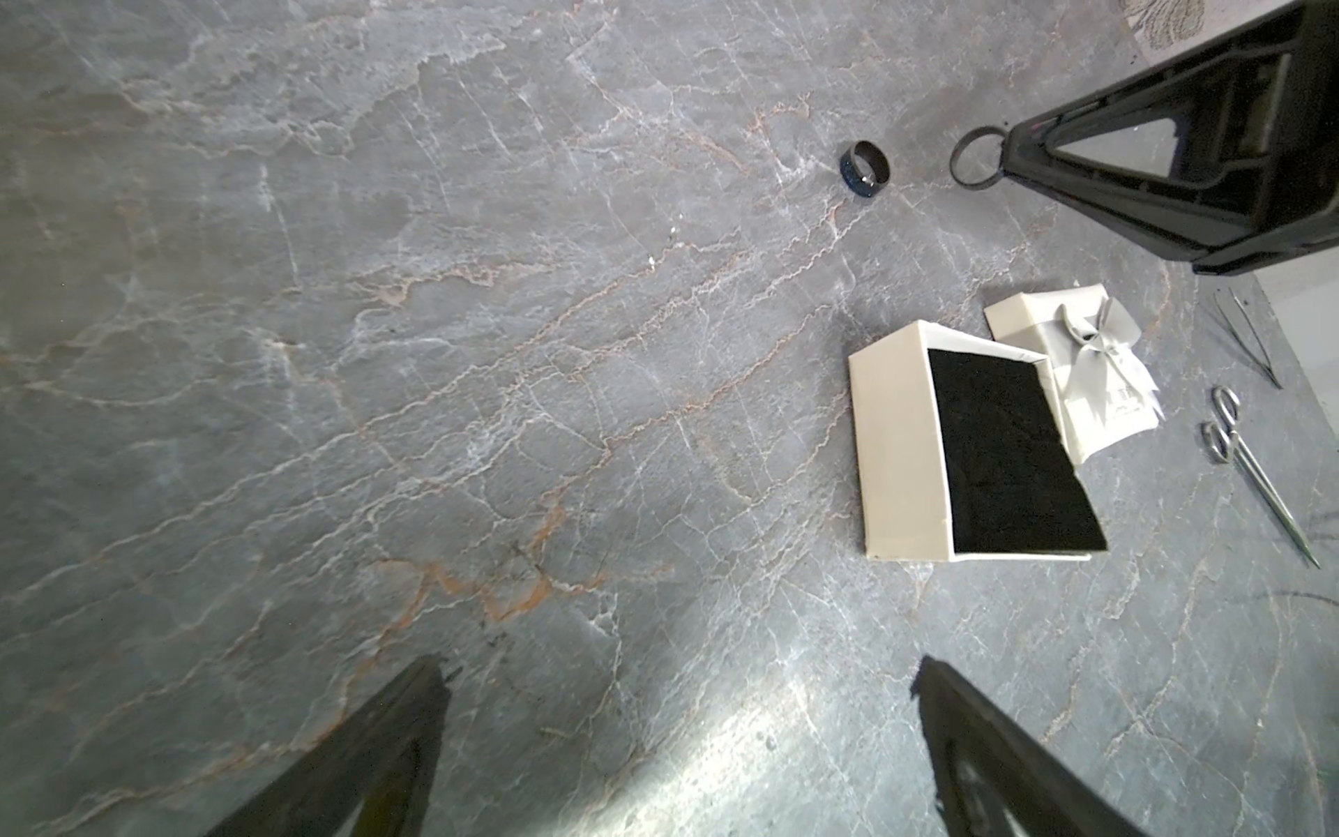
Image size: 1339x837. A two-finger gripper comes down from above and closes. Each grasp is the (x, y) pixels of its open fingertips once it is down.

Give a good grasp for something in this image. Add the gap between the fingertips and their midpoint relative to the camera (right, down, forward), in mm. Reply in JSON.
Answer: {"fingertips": [[831, 129], [894, 213]], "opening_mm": 45, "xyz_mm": [82, -101, 210]}

